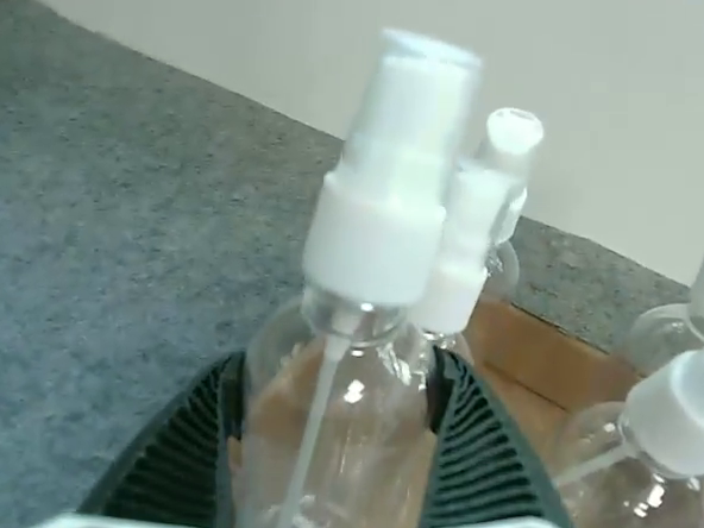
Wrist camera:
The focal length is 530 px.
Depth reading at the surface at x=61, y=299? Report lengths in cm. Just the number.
23.7
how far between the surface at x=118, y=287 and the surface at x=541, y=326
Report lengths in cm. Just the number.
19.6
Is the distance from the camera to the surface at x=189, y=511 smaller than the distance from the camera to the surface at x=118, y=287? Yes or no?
yes
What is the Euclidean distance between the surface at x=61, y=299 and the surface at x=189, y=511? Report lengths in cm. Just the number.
18.8
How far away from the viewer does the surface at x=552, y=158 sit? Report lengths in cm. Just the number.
35.6
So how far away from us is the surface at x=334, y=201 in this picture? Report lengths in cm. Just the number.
9.4
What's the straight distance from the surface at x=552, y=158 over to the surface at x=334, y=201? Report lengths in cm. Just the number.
30.1
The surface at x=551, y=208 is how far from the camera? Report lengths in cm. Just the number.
37.1
